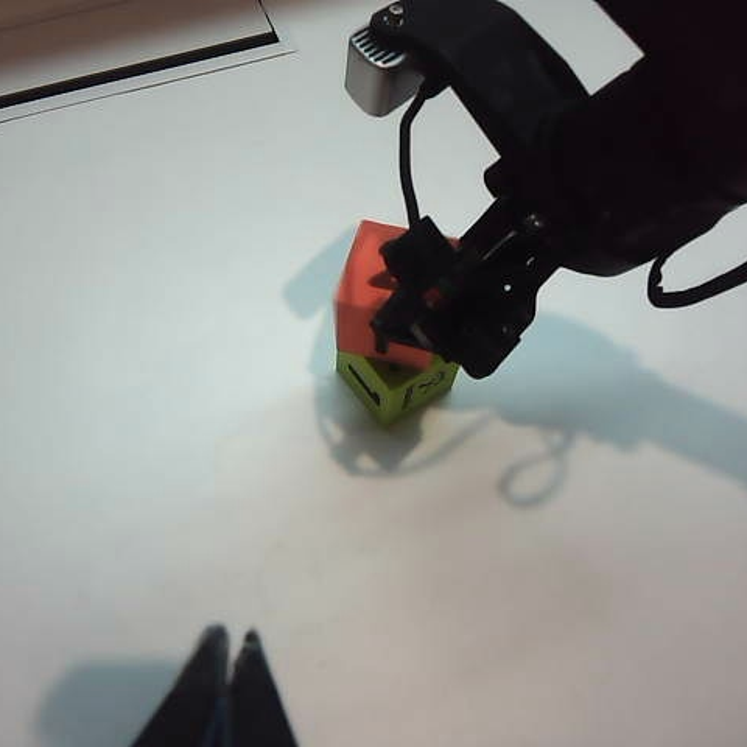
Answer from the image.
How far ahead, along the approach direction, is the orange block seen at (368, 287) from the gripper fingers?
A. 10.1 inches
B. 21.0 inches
A.
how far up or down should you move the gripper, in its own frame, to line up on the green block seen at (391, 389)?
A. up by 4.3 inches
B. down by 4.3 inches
B.
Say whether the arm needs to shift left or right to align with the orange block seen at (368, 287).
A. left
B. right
B.
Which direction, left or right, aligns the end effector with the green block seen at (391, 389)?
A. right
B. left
A.
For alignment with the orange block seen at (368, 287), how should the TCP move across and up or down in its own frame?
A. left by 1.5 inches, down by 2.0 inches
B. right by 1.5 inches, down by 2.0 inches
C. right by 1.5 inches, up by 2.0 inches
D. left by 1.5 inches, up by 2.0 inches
B.
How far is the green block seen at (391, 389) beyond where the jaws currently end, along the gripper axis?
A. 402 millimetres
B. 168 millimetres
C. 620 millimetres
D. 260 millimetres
D.
